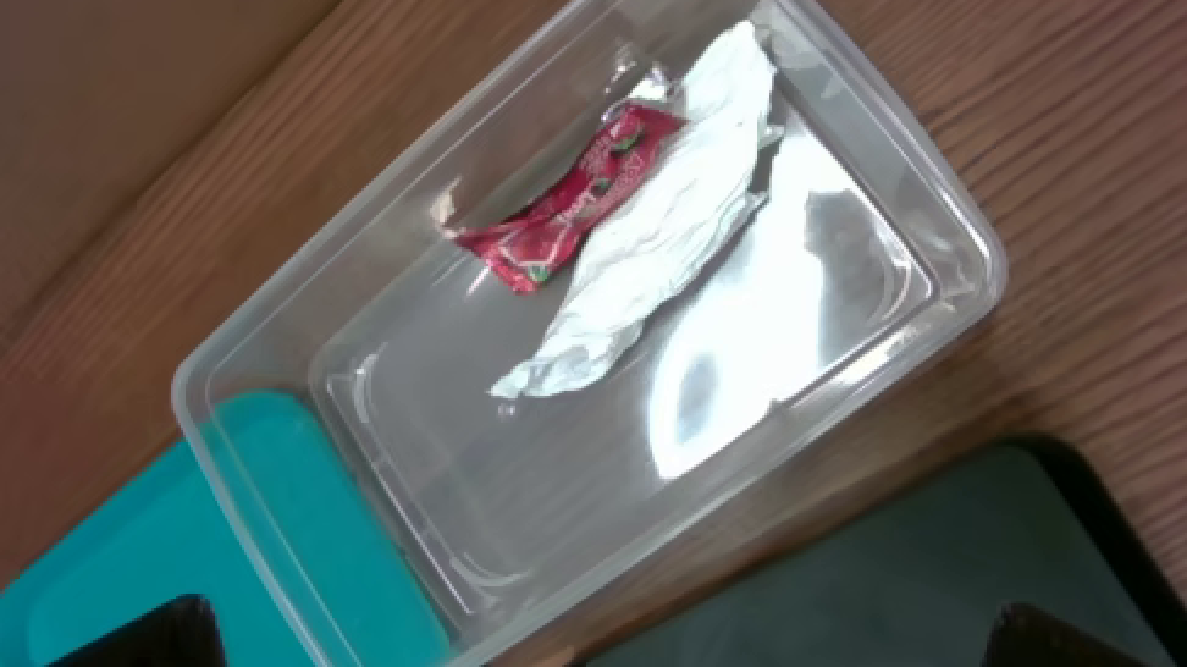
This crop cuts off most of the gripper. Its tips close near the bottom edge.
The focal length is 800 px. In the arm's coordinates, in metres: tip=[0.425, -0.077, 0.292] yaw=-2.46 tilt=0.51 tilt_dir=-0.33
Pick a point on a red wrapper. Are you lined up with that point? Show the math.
Red wrapper: pixel (526, 245)
Spot straight below the gripper: (776, 421)
Error right in the picture ≈ -0.120 m
Error up in the picture ≈ 0.085 m
Picture right, in the arm's axes = (cos(yaw), sin(yaw)) = (cos(-2.46), sin(-2.46)) = (-0.777, -0.630)
Picture up, in the arm's axes = (-sin(yaw), cos(yaw)) = (0.630, -0.777)
Move = error right × picture right + error up × picture up = -0.120 × (-0.777, -0.630) + 0.085 × (0.630, -0.777) = (0.147, 0.010) m
Goal = tip + move = (0.425, -0.077) + (0.147, 0.010) = (0.572, -0.067) m
Distance to move = √(0.147² + 0.010²) = 0.147 m
Lined up (within 0.02 m)? 0.147 ≥ 0.02, so no
